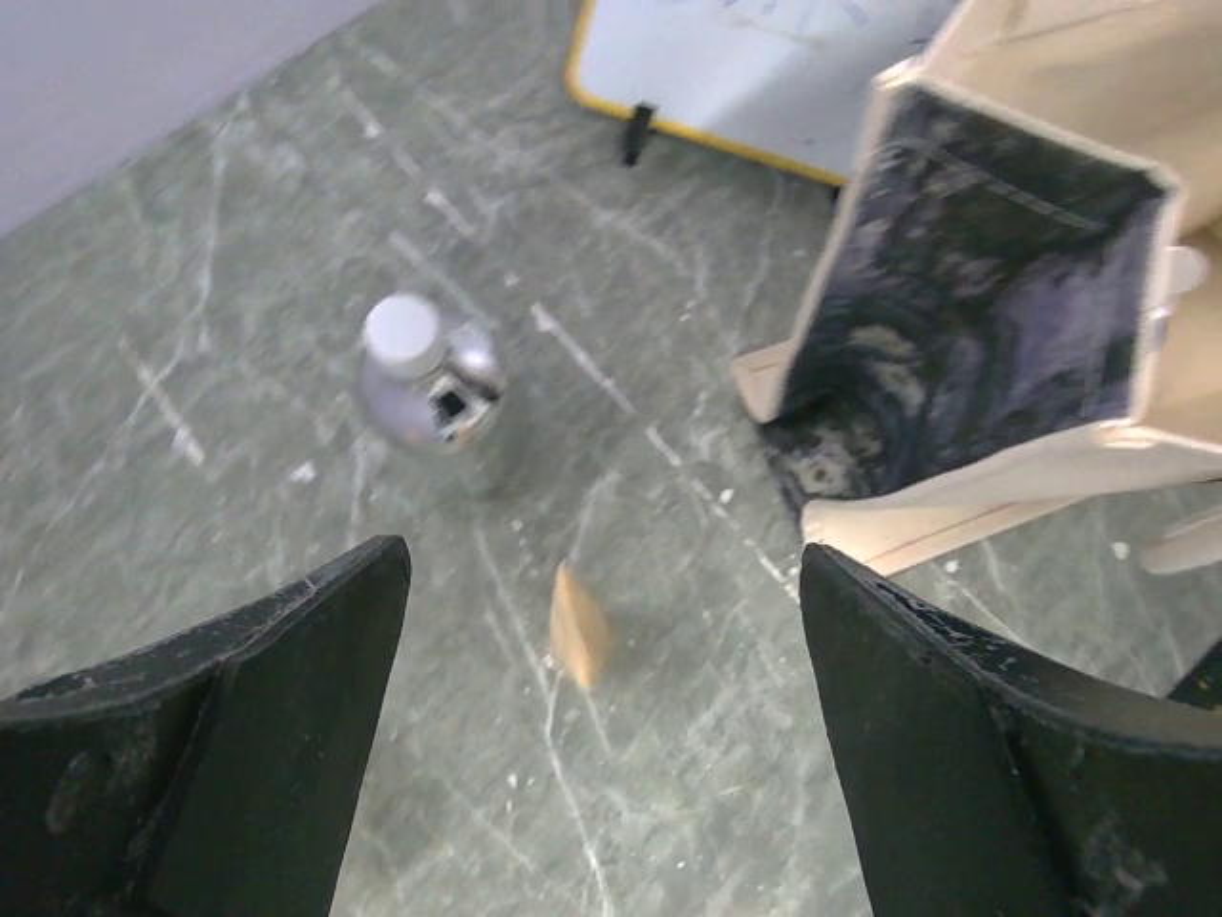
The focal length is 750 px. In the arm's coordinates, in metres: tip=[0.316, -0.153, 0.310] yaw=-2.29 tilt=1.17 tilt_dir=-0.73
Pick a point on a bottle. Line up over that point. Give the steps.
Bottle: pixel (434, 383)
Spot straight below the gripper: (612, 645)
Gap right in the image ~ -0.082 m
Gap up in the image ~ 0.107 m
Image right, in the arm's axes = (cos(yaw), sin(yaw)) = (cos(-2.29), sin(-2.29)) = (-0.659, -0.752)
Image up, in the arm's axes = (-sin(yaw), cos(yaw)) = (0.752, -0.659)
Move = gap right * image right + gap up * image up = -0.082 * (-0.659, -0.752) + 0.107 * (0.752, -0.659) = (0.135, -0.009) m
Target = tip + move = (0.316, -0.153) + (0.135, -0.009) = (0.451, -0.162) m
Length of the move = sqrt(0.135**2 + (-0.009)**2) = 0.135 m
Lined up to begin with (within 0.02 m)? 0.135 >= 0.02, so no
